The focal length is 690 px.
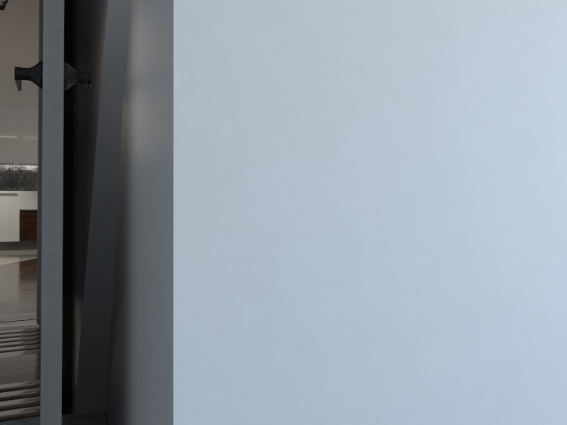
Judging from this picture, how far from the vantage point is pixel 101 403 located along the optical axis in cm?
234

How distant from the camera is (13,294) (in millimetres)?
5687

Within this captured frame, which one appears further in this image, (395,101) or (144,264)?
(144,264)

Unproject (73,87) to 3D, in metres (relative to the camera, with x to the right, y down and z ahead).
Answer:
(-0.70, -0.42, 2.35)

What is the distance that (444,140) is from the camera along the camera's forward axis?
1.07 metres

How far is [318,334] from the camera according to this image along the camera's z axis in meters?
1.00

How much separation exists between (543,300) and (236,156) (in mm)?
570

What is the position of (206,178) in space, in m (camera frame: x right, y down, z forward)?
(-0.10, -0.05, 0.94)

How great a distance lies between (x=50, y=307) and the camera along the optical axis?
4.75 feet

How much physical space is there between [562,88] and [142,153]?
2.51 ft

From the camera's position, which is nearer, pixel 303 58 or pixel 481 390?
pixel 303 58

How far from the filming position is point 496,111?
110 centimetres

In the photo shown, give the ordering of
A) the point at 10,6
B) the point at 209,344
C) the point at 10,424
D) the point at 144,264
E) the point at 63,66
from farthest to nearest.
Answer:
1. the point at 10,6
2. the point at 10,424
3. the point at 63,66
4. the point at 144,264
5. the point at 209,344

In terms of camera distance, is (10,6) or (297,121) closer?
(297,121)

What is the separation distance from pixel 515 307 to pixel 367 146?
0.37 m

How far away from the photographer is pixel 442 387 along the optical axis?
1065 millimetres

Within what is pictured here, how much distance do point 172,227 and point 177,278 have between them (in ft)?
0.22

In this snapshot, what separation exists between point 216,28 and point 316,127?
0.20m

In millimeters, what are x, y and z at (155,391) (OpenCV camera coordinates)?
(-200, 281, 1112)

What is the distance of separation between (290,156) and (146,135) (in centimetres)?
37

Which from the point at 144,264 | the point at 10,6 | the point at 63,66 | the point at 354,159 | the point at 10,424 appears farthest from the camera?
the point at 10,6

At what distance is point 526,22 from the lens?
1116mm

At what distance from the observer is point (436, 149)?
106cm
